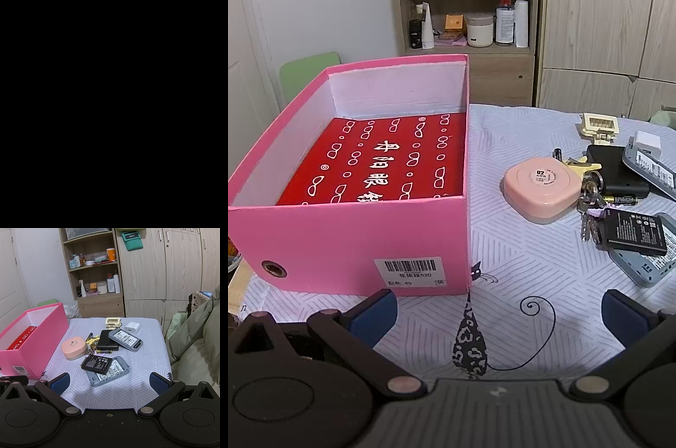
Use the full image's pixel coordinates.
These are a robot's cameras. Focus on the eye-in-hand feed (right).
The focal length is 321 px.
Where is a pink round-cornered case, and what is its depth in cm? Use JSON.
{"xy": [542, 189], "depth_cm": 32.1}
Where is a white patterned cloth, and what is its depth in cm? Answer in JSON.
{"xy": [533, 279], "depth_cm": 27.8}
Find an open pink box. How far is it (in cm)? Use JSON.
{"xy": [344, 248], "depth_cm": 21.1}
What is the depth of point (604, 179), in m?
0.35
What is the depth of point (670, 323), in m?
0.08
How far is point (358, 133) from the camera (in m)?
0.39
